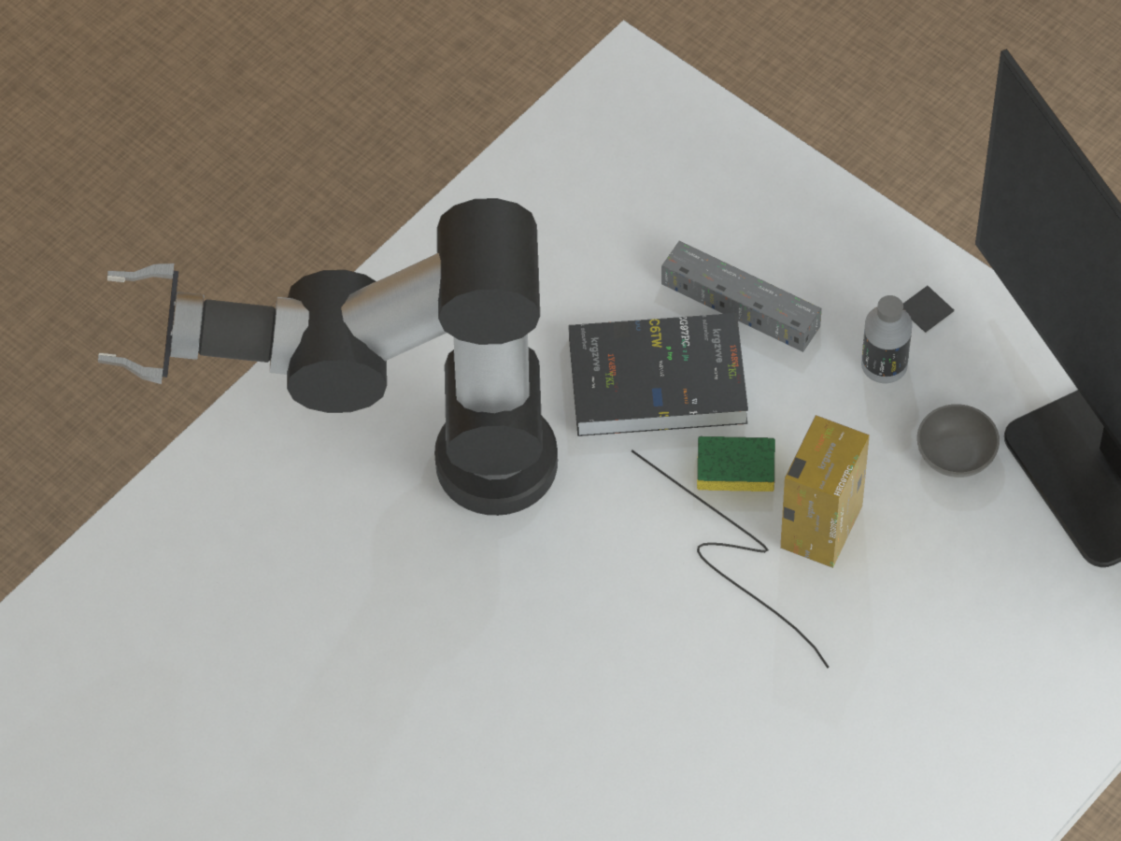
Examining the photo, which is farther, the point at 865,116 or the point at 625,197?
the point at 865,116

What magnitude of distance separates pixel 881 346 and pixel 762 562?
293mm

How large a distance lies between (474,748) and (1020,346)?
83.4 centimetres

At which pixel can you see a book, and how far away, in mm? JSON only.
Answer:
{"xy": [658, 375], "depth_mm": 4451}

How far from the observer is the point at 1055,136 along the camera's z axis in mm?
4115

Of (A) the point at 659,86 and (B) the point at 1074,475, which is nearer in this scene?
(B) the point at 1074,475

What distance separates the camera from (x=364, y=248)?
542.7cm

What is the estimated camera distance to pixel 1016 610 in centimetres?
431.1

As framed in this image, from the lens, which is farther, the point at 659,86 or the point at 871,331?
the point at 659,86

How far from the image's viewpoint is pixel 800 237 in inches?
180.60

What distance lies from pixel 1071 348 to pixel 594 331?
568 millimetres

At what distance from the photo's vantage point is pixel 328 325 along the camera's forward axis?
4.11 metres

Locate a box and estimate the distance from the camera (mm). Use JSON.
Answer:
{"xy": [824, 491], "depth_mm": 4213}

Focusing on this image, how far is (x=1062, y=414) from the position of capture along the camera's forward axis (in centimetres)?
443.6

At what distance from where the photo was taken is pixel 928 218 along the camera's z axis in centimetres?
543.7

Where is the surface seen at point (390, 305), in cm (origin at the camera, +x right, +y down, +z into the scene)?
(-18.5, -12.5, 408.5)

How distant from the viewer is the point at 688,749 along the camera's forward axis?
4225mm

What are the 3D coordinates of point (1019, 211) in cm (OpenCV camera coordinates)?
(52.3, -23.8, 430.2)

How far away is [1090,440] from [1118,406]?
150mm
